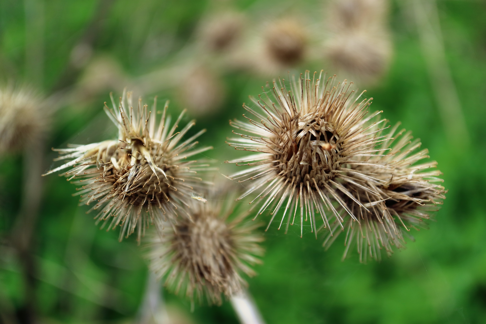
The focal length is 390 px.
[INFO] the brown seed head center near (310, 152) range from camera: 0.075 m
[INFO] depth at pixel (398, 223): 0.084 m
[INFO] pixel (398, 223) to the brown seed head center near (310, 152) straight line: 0.027 m
[INFO] depth to pixel (305, 131): 0.075 m
